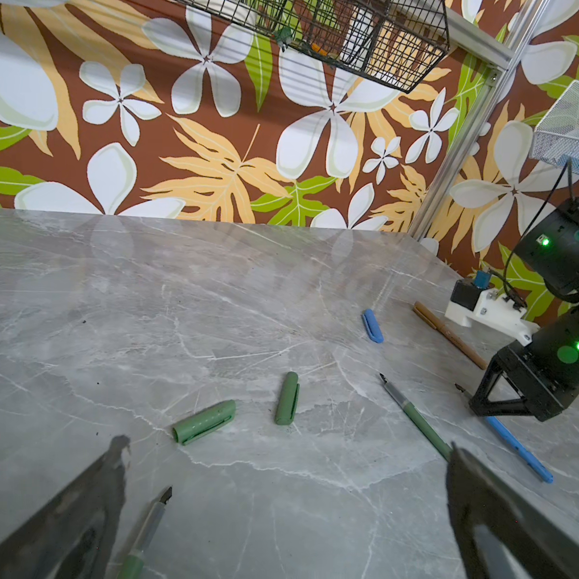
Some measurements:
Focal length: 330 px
Operator question: is the blue pen at column 494, row 423 on the right of the gripper?
A: Yes B: No
Answer: A: Yes
How far apart are the fingertips and the dark green cap at column 195, row 427?
A: 4 inches B: 8 inches
Answer: B: 8 inches
Is the blue pen at column 494, row 423 still farther away than 20 inches along the line the tool tip is pointing?
A: No B: Yes
Answer: A: No
